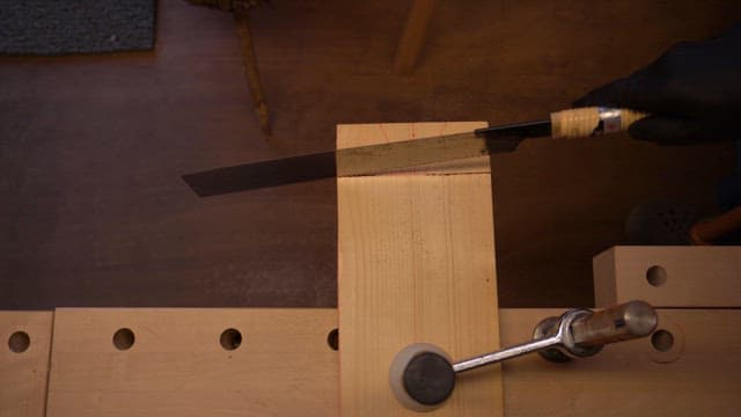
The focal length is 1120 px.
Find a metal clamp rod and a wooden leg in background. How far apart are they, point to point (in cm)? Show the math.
Metal clamp rod: at (576, 334), depth ≈ 90.6 cm
Wooden leg in background: at (251, 68), depth ≈ 159.5 cm
Difference in the image plane ≈ 44.9 cm
Depth difference = 159.5 - 90.6 = 68.9 cm
Total distance = √(difference in the image plane² + depth difference²) = √(44.9² + 68.9²) = 82.2 cm
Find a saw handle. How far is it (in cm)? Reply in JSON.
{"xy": [592, 122], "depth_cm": 101.3}
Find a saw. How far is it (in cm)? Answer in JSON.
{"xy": [409, 153], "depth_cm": 97.1}
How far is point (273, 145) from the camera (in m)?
1.701
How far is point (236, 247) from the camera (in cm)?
166.9
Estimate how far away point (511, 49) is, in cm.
176.2
